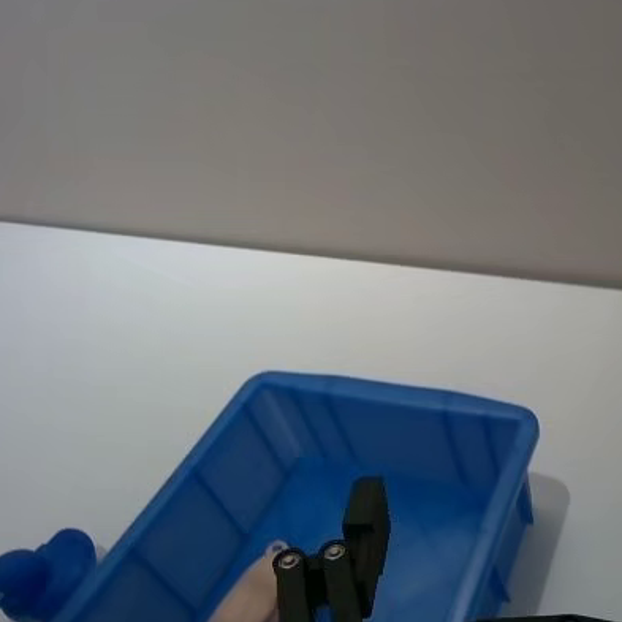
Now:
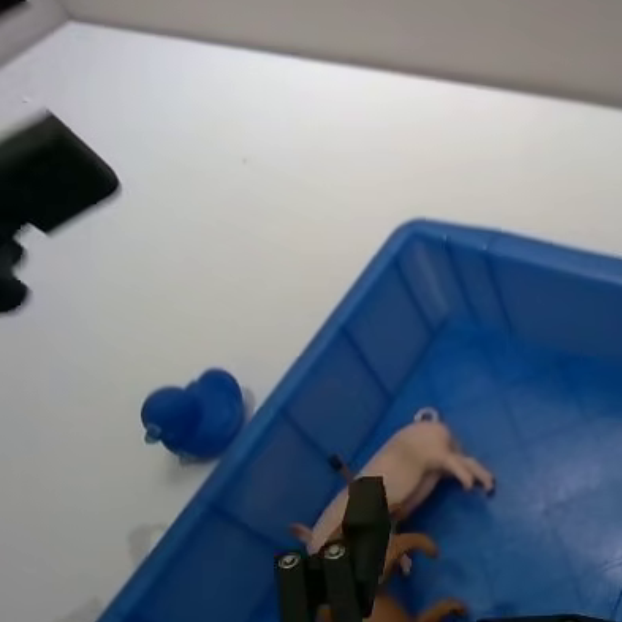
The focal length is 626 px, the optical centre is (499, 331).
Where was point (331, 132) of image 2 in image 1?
[198, 304]
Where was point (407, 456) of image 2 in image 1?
[261, 586]
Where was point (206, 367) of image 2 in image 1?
[59, 529]
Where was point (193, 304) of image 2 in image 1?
[50, 472]
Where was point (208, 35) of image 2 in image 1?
[81, 223]
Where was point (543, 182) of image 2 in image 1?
[388, 336]
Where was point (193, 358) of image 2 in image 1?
[46, 524]
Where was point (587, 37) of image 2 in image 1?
[418, 217]
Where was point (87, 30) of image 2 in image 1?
out of view
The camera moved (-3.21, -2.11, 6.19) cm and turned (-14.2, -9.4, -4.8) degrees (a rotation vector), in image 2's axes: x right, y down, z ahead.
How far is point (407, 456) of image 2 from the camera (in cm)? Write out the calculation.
In image 1: (261, 586)
Lens distortion: small
Without the rotation = (261, 586) rotated by (14.2, 9.4, 4.8) degrees = (371, 397)
Parallax in y = 397 - 456 = -59 px
Pixels from centre = 397 - 331 = 66 px
Depth = (focal length × move down - pixels from centre × move ahead) / parallax = (626 × (-2.11) - 66 × 6.19) / (-59) = (-1320.86 - 408.54) / (-59) = -1729.4 / (-59) = 29.3 cm
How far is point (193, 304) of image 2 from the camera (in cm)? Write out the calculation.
In image 1: (50, 472)
Lens distortion: too large to triangulate
Depth by eye ≈ 42.9 cm
